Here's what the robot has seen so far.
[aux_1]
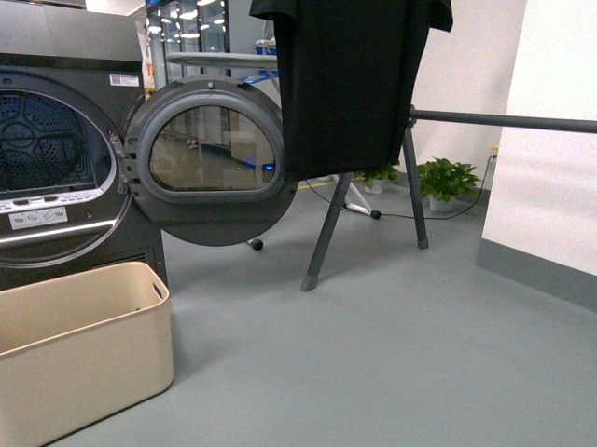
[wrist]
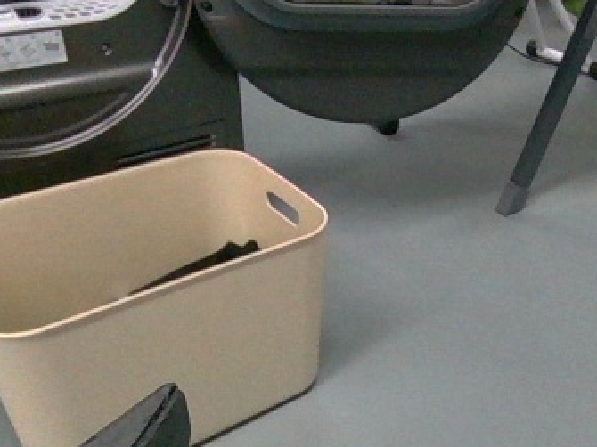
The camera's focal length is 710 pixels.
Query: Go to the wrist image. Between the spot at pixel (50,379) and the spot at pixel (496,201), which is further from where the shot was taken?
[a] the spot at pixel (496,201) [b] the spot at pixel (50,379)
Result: [a]
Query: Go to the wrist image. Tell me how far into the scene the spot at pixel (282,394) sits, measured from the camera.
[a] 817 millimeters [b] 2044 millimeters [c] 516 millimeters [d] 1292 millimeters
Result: [a]
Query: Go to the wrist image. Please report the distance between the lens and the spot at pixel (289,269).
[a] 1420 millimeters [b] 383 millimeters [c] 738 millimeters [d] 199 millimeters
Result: [c]
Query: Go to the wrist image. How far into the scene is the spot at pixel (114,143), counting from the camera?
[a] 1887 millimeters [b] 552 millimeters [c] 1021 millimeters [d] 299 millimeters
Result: [c]
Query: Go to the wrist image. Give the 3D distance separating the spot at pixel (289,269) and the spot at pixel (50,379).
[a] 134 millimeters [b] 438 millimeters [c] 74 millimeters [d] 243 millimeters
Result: [d]
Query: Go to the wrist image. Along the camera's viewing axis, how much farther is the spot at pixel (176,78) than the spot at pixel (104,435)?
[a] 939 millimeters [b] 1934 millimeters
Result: [a]
